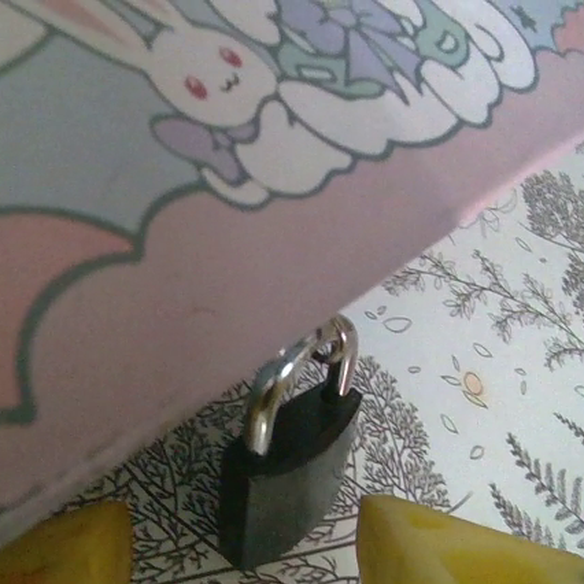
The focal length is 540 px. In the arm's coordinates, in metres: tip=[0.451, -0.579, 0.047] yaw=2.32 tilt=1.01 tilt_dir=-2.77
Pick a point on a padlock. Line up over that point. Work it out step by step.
Padlock: pixel (281, 469)
Spot straight below the gripper: (224, 529)
Offset right in the picture: about 0.005 m
Offset up in the picture: about 0.010 m
Picture right, in the arm's axes = (cos(yaw), sin(yaw)) = (cos(2.32), sin(2.32)) = (-0.681, 0.732)
Picture up, in the arm's axes = (-sin(yaw), cos(yaw)) = (-0.732, -0.681)
Move = offset right * picture right + offset up * picture up = 0.005 * (-0.681, 0.732) + 0.010 * (-0.732, -0.681) = (-0.011, -0.003) m
New position = tip + move = (0.451, -0.579) + (-0.011, -0.003) = (0.440, -0.582) m
Length of the move = sqrt((-0.011)^2 + (-0.003)^2) = 0.011 m
Already lined up (within 0.02 m)? 0.011 < 0.02, so yes
